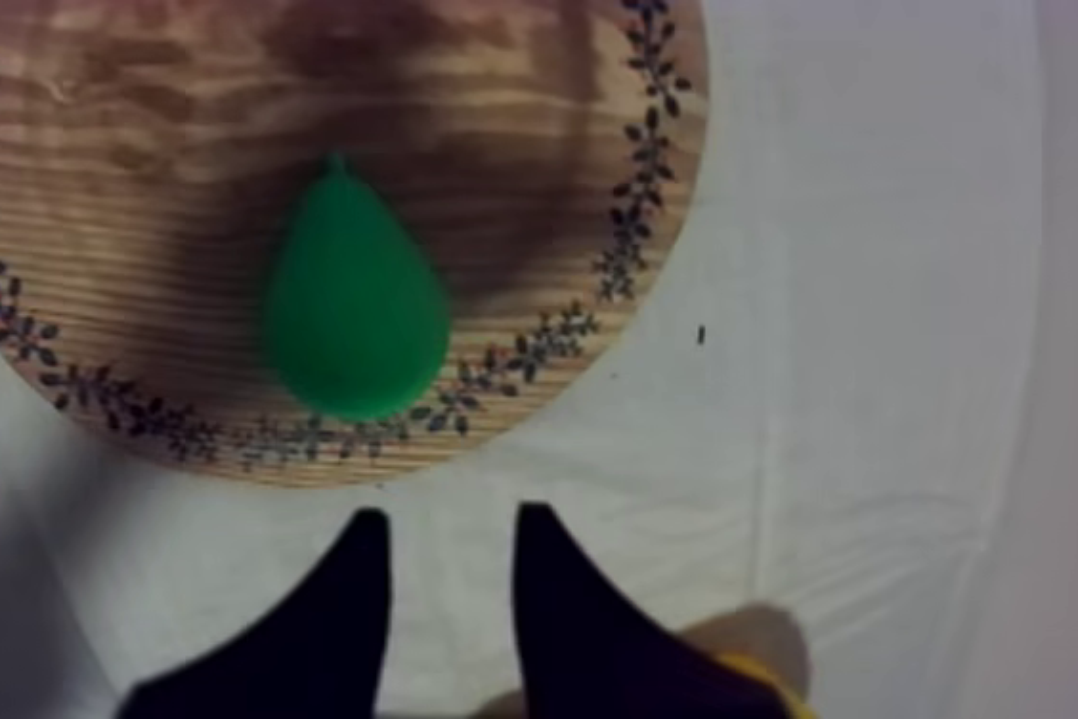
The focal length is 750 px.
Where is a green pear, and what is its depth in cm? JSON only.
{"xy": [352, 316], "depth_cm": 21.8}
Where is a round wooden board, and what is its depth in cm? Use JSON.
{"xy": [8, 326], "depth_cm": 23.7}
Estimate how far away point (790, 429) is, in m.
0.334
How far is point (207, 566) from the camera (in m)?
0.295
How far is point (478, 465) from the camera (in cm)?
30.5
